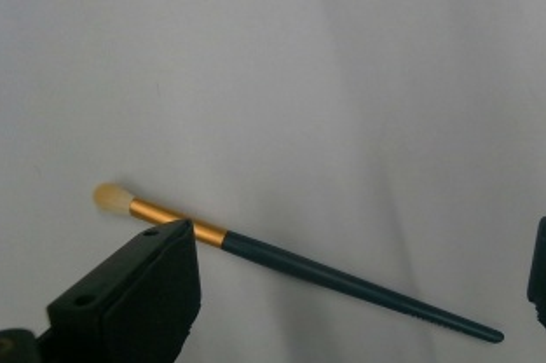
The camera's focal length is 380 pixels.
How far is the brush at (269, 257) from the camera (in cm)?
14.2
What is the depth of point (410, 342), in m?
0.147
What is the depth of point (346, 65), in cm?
14.4
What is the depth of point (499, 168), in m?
0.148
